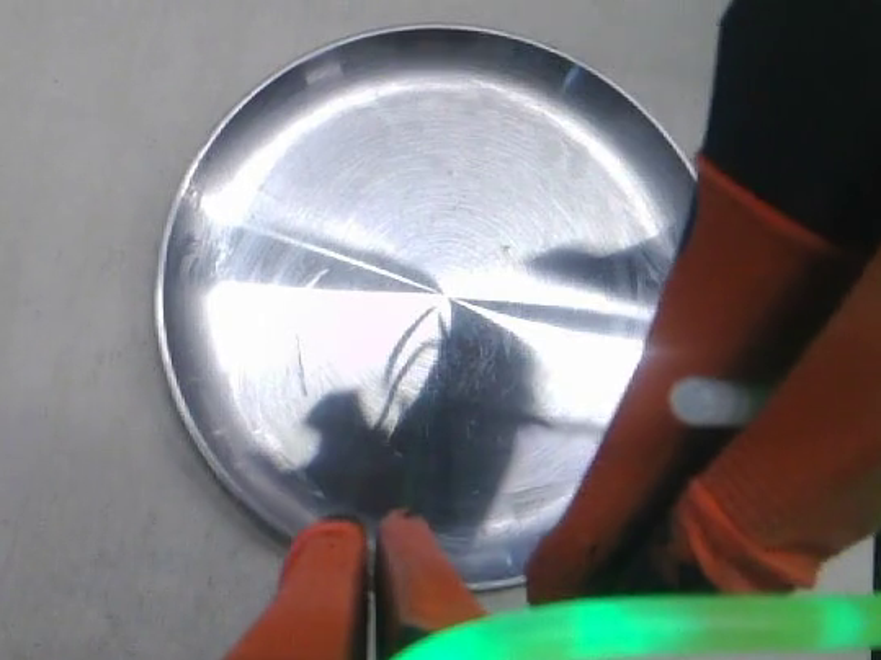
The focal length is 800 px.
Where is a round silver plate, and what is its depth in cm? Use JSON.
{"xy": [422, 236], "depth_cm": 38.2}
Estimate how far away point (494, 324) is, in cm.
37.7
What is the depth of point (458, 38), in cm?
38.6
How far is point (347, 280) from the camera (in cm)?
37.5
